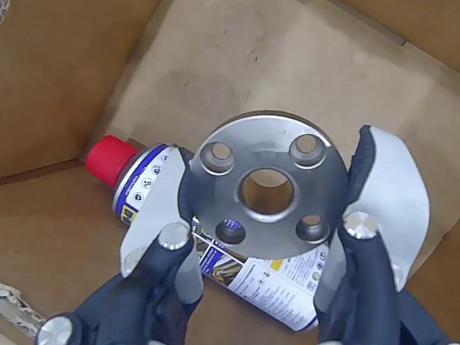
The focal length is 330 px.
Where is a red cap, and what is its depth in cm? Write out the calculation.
Pixel: (108, 154)
Opposite edges: (96, 177), (121, 140)
Apparent span = sqrt((121 - 96)**2 + (177 - 140)**2) = 45 px
Actual span ~ 3.1 cm
Depth = focal length * actual span / apparent span = 330 * 3.1 / 45 = 22.7 cm
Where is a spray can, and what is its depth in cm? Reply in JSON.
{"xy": [245, 270], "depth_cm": 20.9}
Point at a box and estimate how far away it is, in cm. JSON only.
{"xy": [443, 31], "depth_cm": 18.7}
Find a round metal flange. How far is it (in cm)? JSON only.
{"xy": [263, 195], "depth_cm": 12.5}
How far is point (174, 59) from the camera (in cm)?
26.2
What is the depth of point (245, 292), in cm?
21.4
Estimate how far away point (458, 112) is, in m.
0.236
